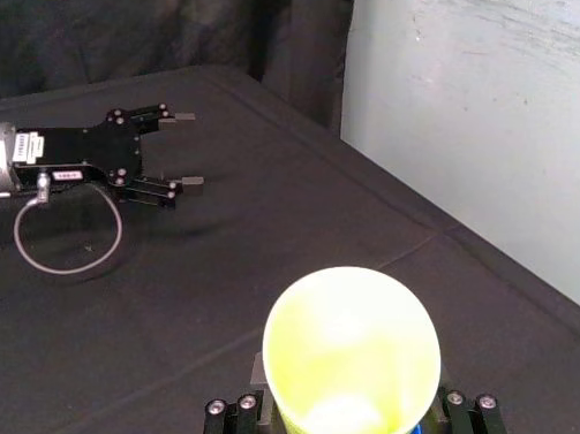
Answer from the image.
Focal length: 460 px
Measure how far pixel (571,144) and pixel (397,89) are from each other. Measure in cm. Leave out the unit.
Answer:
36.8
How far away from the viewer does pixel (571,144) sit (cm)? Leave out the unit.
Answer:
62.3
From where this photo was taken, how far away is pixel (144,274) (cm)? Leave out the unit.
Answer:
43.6
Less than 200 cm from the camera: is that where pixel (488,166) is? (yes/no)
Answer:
yes
